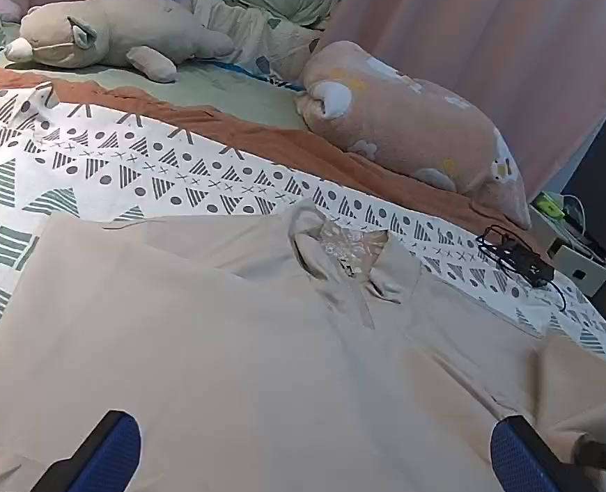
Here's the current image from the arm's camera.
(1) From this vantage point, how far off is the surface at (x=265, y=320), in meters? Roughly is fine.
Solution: 0.34 meters.
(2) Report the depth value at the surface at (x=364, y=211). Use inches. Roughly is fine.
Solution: Close to 25 inches.
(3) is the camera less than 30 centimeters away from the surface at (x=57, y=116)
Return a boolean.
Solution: false
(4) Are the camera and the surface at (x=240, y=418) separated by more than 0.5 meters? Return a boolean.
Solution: false
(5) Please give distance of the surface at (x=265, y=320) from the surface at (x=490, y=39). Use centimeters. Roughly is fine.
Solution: That's roughly 140 centimeters.
